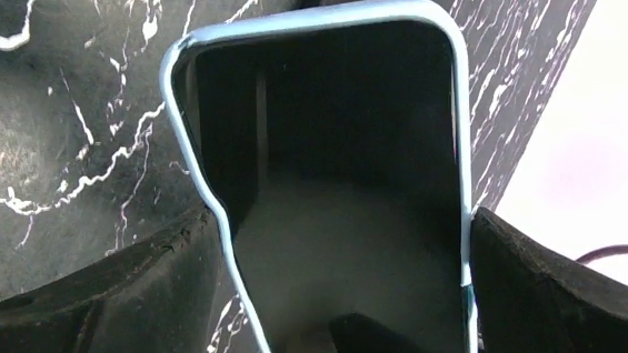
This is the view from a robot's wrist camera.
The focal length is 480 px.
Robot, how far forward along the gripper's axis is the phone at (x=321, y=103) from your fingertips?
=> 0.9 cm
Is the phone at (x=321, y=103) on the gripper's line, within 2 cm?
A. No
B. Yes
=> A.
